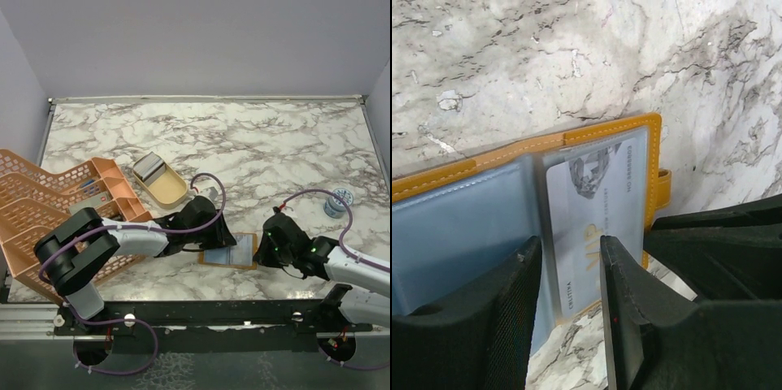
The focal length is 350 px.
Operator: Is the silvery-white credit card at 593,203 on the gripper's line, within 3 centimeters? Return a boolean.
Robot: true
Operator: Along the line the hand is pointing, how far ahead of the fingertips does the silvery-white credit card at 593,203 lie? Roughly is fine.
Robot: ~2 centimeters
